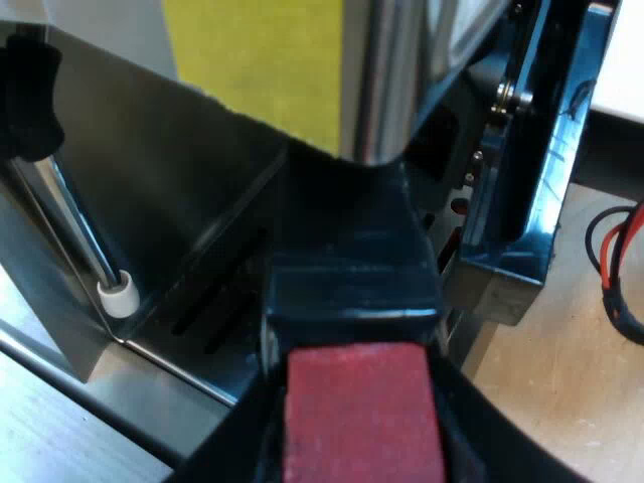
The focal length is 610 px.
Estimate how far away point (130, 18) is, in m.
0.083
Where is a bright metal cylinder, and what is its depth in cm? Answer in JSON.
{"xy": [387, 91], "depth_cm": 7.5}
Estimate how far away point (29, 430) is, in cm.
22.9
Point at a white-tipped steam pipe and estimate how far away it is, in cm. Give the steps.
Pixel: (118, 294)
Edge pixels: (101, 305), (136, 288)
Apparent size = √((136 - 101)² + (305 - 288)²) = 39 px
Real size ≈ 1.4 cm
Depth = focal length × real size / apparent size = 610 × 1.4 / 39 = 21.9 cm
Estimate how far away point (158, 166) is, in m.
0.226
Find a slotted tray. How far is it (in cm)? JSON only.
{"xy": [216, 317], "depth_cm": 25.7}
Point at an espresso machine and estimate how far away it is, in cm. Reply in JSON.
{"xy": [152, 182], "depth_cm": 22.7}
